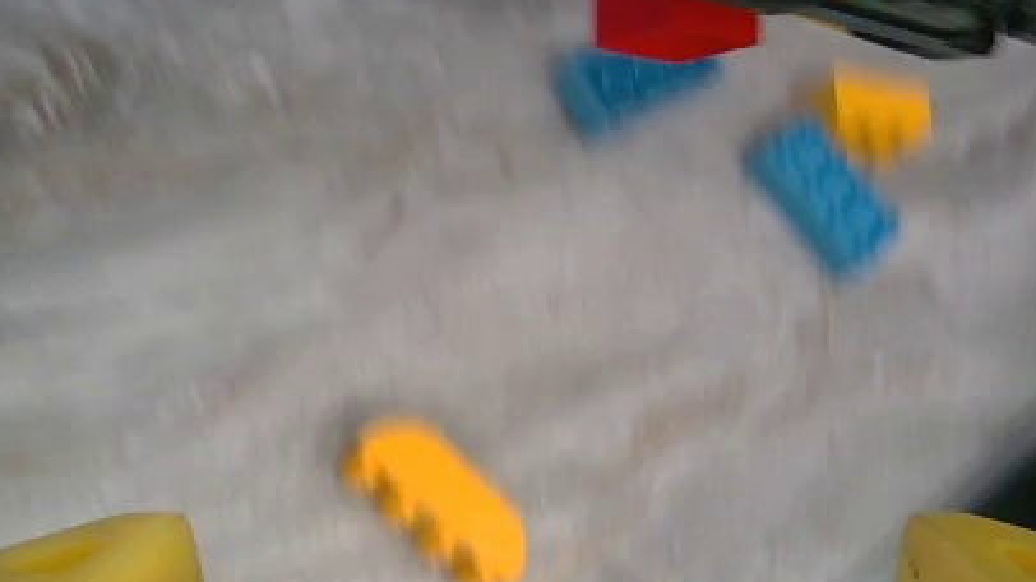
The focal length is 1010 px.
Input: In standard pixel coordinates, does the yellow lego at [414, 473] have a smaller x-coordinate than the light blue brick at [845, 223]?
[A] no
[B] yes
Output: B
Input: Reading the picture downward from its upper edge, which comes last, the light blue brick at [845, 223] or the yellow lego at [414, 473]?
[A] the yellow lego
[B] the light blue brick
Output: A
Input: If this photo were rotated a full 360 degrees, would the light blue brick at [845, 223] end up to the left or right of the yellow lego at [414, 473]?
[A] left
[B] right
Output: B
